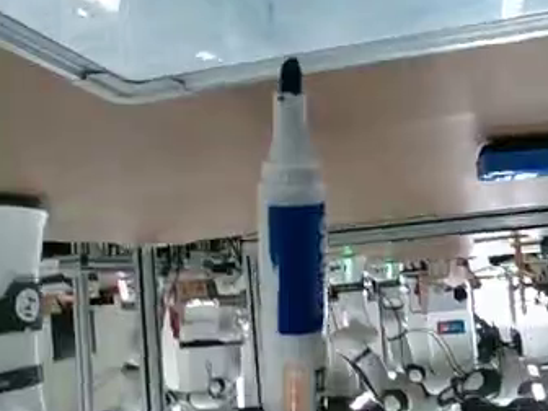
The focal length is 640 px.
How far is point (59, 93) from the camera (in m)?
0.36
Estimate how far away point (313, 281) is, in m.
0.13
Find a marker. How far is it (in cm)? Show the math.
Pixel: (291, 201)
Endpoints: (261, 337), (321, 337)
Size in the image = 321 - 261 = 60 px
True size ≈ 1.3 cm
Depth = focal length × true size / size in the image = 640 × 1.3 / 60 = 13.9 cm
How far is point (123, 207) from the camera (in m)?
0.83
